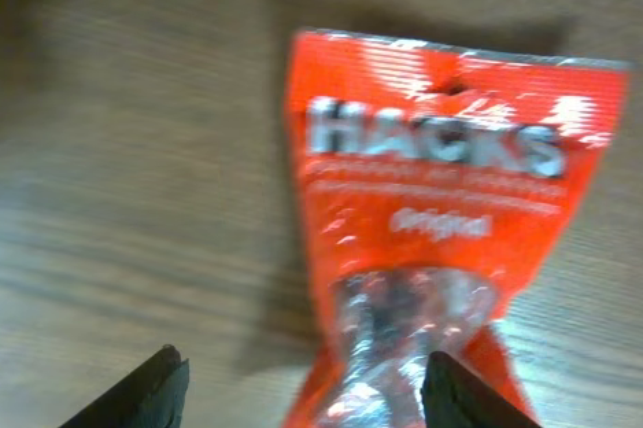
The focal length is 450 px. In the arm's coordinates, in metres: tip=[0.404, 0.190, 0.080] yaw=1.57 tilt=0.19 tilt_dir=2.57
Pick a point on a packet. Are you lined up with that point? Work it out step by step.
Packet: at (450, 136)
Where the gripper would land: (279, 241)
Gap right in the image ≈ 0.056 m
Gap up in the image ≈ 0.044 m
Image right, in the arm's axes = (cos(yaw), sin(yaw)) = (cos(1.57), sin(1.57)) = (0.001, 1.000)
Image up, in the arm's axes = (-sin(yaw), cos(yaw)) = (-1.000, 0.001)
Move = gap right × image right + gap up × image up = 0.056 × (0.001, 1.000) + 0.044 × (-1.000, 0.001) = (-0.044, 0.056) m
Target = tip + move = (0.404, 0.190) + (-0.044, 0.056) = (0.360, 0.246) m
Distance to move = √((-0.044)² + 0.056²) = 0.071 m
Lined up (within 0.02 m)? 0.071 ≥ 0.02, so no
